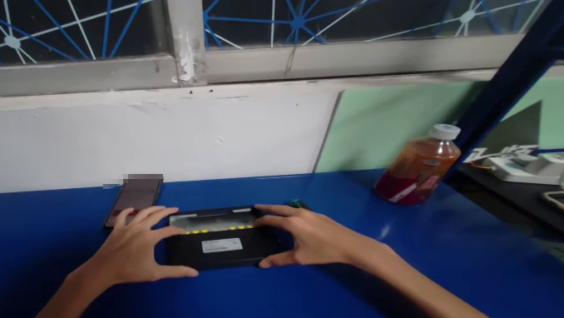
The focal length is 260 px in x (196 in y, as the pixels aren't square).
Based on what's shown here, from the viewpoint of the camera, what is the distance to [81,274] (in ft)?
0.796

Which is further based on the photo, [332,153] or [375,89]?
[332,153]

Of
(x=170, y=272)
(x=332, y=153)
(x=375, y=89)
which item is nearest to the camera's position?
(x=170, y=272)

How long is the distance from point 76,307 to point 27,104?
1.317 feet

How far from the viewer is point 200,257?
345 millimetres

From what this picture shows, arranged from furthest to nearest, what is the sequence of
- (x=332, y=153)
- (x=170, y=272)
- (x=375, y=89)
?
(x=332, y=153) > (x=375, y=89) > (x=170, y=272)

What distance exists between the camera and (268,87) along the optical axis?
0.459 metres

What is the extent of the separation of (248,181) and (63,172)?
38.2cm

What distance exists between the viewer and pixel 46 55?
31.8 centimetres

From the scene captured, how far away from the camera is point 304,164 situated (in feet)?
1.909

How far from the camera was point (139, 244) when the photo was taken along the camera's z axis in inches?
11.40

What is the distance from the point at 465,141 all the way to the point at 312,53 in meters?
0.355

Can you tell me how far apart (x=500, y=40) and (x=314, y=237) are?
0.629 metres

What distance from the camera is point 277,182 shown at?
0.593m

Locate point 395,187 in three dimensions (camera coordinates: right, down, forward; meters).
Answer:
(0.177, 0.061, 0.513)

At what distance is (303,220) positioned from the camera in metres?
0.352

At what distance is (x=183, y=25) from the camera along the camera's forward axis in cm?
35.6

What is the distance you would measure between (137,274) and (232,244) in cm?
13.7

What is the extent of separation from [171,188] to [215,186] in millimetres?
93

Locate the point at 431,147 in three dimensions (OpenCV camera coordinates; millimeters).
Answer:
(209, -24, 469)

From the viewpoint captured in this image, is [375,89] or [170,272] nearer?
[170,272]

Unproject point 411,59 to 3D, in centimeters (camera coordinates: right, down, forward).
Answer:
(23.9, -25.8, 59.4)
